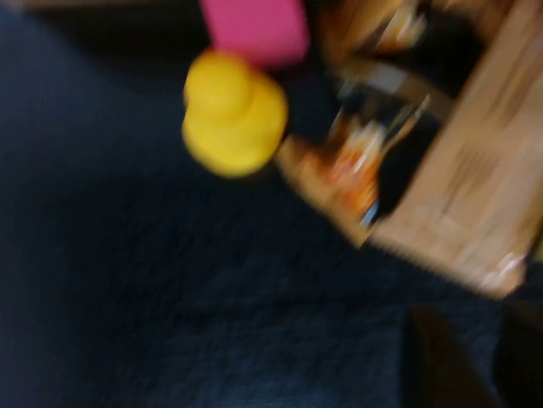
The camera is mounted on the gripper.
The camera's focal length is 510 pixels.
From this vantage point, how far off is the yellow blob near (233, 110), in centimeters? It's about 21.6 centimeters away.
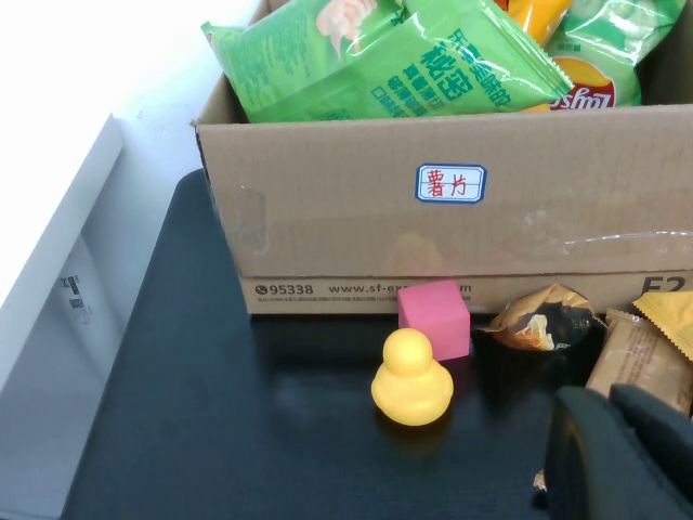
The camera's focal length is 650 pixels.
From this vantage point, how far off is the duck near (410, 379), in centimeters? It's about 36.8 centimeters away.
